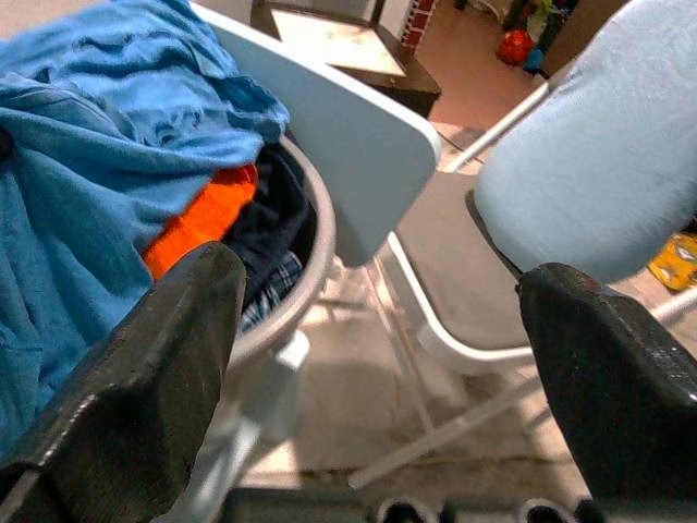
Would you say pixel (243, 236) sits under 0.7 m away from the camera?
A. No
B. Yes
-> B
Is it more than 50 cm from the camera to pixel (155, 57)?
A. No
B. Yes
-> A
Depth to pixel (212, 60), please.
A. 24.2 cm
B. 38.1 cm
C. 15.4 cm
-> B
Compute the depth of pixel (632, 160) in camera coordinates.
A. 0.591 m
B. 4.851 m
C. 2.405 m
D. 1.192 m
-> A
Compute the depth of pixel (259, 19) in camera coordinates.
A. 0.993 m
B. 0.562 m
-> A
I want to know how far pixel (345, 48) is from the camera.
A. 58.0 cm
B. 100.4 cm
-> B
